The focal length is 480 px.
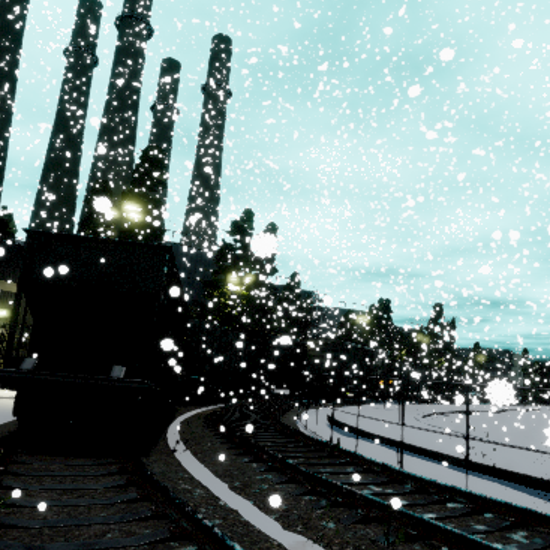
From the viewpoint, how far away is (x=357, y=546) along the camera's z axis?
5.52 metres

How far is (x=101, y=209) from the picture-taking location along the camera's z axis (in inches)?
165

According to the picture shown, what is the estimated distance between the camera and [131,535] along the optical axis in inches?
200

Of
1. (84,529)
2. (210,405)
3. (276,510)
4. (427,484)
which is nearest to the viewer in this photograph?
(84,529)

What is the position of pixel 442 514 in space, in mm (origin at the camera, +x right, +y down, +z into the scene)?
(2466, 3544, 6999)

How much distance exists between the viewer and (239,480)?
8472 mm

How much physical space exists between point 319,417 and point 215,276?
58.1 feet

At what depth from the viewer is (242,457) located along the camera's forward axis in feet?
33.8

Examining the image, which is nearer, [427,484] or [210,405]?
[427,484]

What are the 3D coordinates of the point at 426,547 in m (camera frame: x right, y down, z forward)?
(1.77, 3.20, 5.55)

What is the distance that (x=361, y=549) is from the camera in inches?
214

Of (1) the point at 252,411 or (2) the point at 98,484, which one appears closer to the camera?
(2) the point at 98,484

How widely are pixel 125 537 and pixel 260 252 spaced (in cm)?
391

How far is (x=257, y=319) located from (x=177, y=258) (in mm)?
9846

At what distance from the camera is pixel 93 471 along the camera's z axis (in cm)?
787

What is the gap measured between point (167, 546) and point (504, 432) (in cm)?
2710

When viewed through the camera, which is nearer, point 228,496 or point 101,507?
point 101,507

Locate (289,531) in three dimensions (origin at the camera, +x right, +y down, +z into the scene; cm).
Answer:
(19, 329, 605)

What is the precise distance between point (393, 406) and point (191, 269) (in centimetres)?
2219

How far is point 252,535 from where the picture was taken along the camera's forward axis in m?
5.60

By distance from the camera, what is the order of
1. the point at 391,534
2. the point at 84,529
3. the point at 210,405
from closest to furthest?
the point at 84,529
the point at 391,534
the point at 210,405

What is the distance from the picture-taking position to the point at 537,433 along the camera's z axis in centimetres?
2825

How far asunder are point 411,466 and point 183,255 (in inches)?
1438
